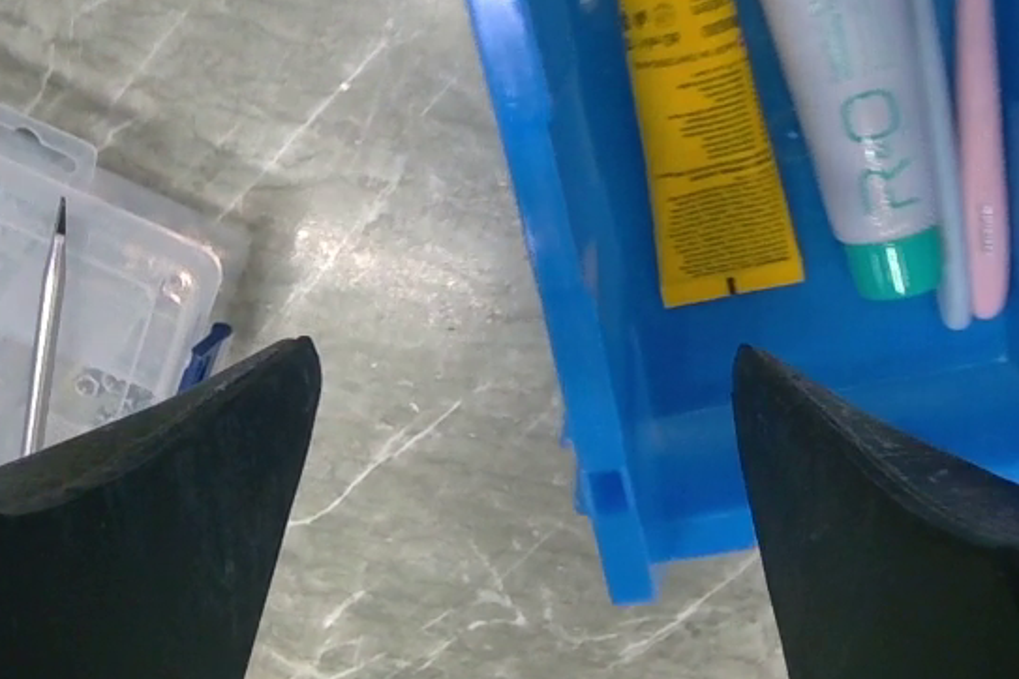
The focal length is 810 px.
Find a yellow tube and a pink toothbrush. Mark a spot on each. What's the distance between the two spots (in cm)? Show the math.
Yellow tube: at (719, 209), depth ~ 25.4 cm
Pink toothbrush: at (986, 196), depth ~ 24.9 cm
Gap in the image plane ~ 8.2 cm
Depth gap = 25.4 - 24.9 = 0.5 cm
Distance = sqrt(gap in the image plane**2 + depth gap**2) = sqrt(8.2**2 + 0.5**2) = 8.2 cm
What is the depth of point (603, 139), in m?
0.263
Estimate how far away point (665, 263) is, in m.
0.266
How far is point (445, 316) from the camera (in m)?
0.290
